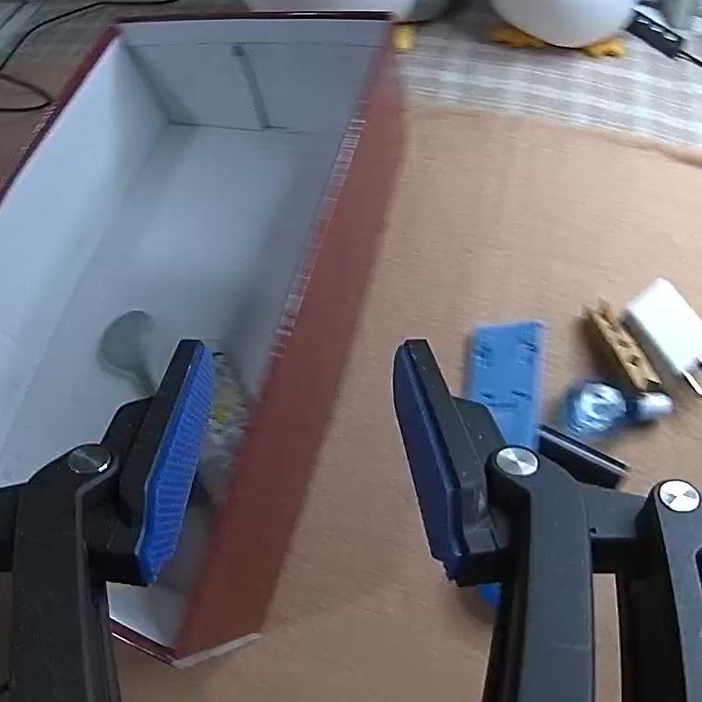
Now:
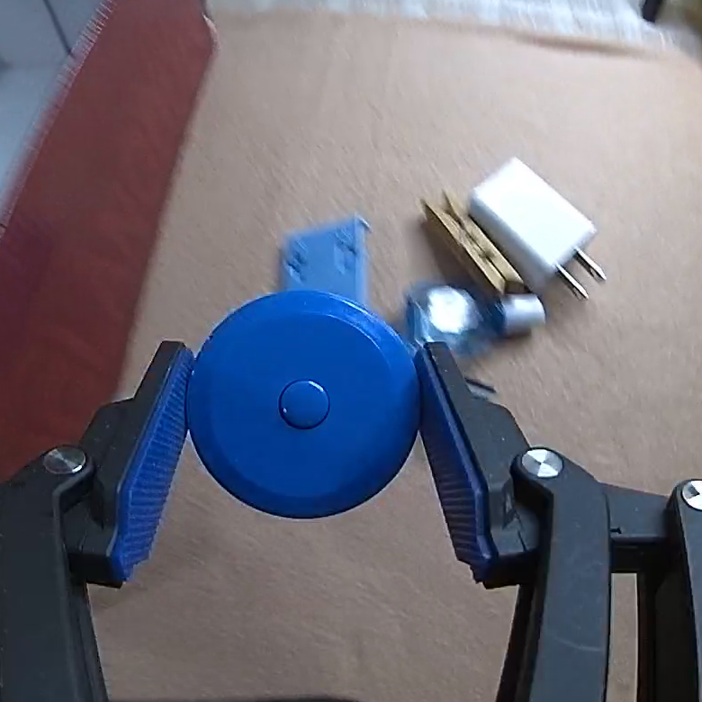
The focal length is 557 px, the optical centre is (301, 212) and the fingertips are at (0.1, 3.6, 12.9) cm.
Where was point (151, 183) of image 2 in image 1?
[364, 271]
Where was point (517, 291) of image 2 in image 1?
[653, 390]
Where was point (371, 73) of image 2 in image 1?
[543, 181]
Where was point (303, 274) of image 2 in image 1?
[488, 361]
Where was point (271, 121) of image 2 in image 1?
[460, 219]
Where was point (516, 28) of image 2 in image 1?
[664, 144]
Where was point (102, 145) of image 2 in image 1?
[346, 250]
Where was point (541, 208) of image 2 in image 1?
[678, 321]
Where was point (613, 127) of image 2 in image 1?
out of view
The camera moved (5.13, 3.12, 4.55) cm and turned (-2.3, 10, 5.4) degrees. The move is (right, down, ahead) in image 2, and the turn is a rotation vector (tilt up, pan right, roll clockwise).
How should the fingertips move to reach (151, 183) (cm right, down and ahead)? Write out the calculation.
Same point in image 1: (364, 271)
Lens distortion: small
Without the rotation = (364, 271) rotated by (2.3, -10, -5.4) degrees = (271, 247)
Shift in x = 271 − 151 = 120 px
Pixels from centre = 271 − 301 = -30 px
Depth = (focal length × move right − pixels from centre × move ahead) ÷ shift = (557 × 5.13 − (-30) × 4.55) ÷ 120 = (2857.41 − (-136.5)) ÷ 120 = 2993.91 ÷ 120 = 24.9 cm
Right of the camera ≈ -6.9 cm
Down from the camera ≈ -1.3 cm
From the fingertips = (right, down, depth) − fingertips = (-6.9, -1.3, 24.9) − (0.1, 3.6, 12.9) = (-7.0, -4.9, 12.0) cm
Would the fingertips close on that exact spot? no
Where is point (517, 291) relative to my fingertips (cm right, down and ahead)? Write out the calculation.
Same point in image 1: (653, 390)
Lens distortion: too large to triangulate
Estimated depth ≈ 20.2 cm
Right of the camera ≈ 8.3 cm
Down from the camera ≈ 3.0 cm
From the fingertips = (right, down, depth) − fingertips = (8.3, 3.0, 20.2) − (0.1, 3.6, 12.9) = (8.2, -0.6, 7.3) cm
Would the fingertips close on that exact spot? no
